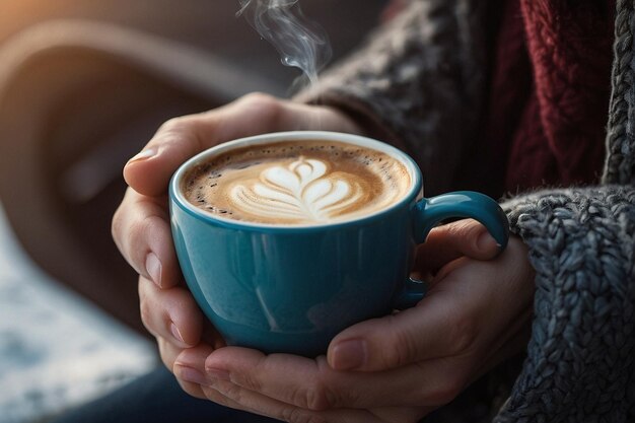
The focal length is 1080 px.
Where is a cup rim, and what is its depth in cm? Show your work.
Location: (292, 136)
Edge pixels: (170, 185), (420, 170)
Apparent size = sqrt((420 - 170)**2 + (185 - 170)**2) = 250 px
True size ~ 10.2 cm
Depth = focal length * true size / apparent size = 1080 * 10.2 / 250 = 44.1 cm
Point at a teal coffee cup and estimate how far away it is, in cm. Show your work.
Location: (306, 234)
Edge pixels: (179, 250), (501, 210)
Apparent size = sqrt((501 - 179)**2 + (250 - 210)**2) = 324 px
True size ~ 12.2 cm
Depth = focal length * true size / apparent size = 1080 * 12.2 / 324 = 40.7 cm
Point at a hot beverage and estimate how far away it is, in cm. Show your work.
Location: (297, 183)
Edge pixels: (182, 187), (409, 179)
Apparent size = sqrt((409 - 182)**2 + (187 - 179)**2) = 227 px
True size ~ 9.2 cm
Depth = focal length * true size / apparent size = 1080 * 9.2 / 227 = 43.8 cm
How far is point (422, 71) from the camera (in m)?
0.56
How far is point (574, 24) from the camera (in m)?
0.47
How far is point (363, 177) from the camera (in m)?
0.44
